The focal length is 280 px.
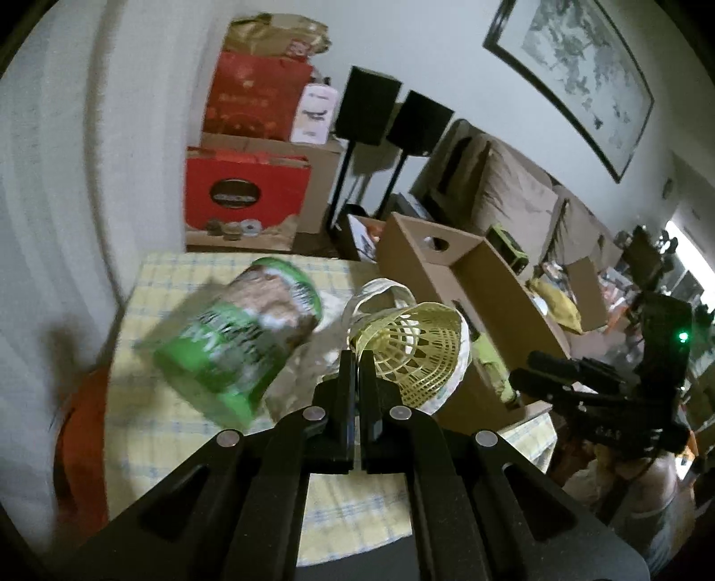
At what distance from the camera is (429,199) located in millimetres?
1095

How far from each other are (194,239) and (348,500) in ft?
2.054

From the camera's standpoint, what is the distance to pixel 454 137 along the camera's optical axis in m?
1.001

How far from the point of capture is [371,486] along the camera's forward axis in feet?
0.705

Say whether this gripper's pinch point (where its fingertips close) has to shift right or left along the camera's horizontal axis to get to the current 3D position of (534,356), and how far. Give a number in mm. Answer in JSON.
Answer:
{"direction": "right", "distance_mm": 172}

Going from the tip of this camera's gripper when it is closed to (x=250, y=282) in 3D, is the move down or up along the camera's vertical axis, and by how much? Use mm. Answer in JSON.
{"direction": "up", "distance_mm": 40}

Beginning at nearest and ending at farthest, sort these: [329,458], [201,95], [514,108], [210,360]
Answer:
1. [329,458]
2. [210,360]
3. [201,95]
4. [514,108]

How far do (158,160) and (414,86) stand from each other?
0.951 meters

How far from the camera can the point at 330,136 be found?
28.97 inches

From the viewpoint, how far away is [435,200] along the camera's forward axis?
105.2 cm

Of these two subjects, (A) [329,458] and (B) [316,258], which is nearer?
(A) [329,458]

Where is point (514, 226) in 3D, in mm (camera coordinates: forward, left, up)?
(964, -642, 252)

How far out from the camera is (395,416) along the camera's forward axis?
0.254ft

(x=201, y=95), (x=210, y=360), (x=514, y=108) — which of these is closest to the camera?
(x=210, y=360)

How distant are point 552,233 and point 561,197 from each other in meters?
0.212

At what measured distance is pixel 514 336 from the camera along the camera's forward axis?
430 mm

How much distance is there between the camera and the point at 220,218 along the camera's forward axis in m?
0.571

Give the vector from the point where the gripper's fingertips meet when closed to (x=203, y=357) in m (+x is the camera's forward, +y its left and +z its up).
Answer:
(0.035, 0.104, -0.012)

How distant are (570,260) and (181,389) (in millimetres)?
1751

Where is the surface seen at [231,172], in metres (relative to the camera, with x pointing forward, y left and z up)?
(0.503, 0.258, 0.243)

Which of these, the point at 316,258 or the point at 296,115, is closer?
the point at 316,258

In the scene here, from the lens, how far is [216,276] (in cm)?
34.0

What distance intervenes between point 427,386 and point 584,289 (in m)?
1.336

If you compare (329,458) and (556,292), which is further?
(556,292)

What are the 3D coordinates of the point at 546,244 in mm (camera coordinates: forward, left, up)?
(1197, -1016, 236)

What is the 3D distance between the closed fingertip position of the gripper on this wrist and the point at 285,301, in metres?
0.120
